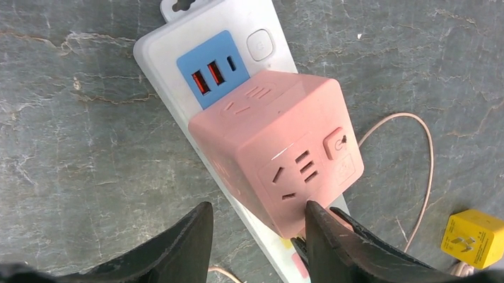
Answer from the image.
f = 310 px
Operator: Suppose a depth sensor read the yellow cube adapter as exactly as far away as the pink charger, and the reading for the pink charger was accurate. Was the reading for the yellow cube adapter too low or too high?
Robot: too low
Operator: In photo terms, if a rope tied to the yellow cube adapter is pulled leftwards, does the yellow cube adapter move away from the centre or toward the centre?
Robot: toward the centre
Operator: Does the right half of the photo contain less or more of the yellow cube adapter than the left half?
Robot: more
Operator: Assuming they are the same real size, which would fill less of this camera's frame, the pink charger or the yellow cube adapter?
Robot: the yellow cube adapter
